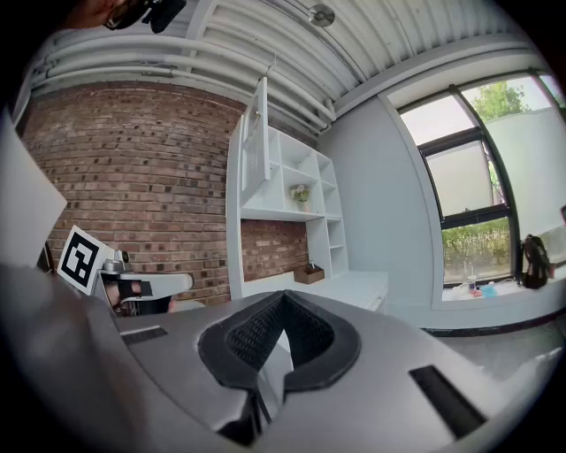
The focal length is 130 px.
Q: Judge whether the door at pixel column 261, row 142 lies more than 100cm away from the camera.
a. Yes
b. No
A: b
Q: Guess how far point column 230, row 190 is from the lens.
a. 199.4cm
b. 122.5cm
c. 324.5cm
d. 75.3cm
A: d
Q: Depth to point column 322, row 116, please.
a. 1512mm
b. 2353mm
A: a
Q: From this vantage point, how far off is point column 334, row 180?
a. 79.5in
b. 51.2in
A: b
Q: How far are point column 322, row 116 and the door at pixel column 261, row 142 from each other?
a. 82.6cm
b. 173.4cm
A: b
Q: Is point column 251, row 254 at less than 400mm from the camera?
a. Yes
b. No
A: b
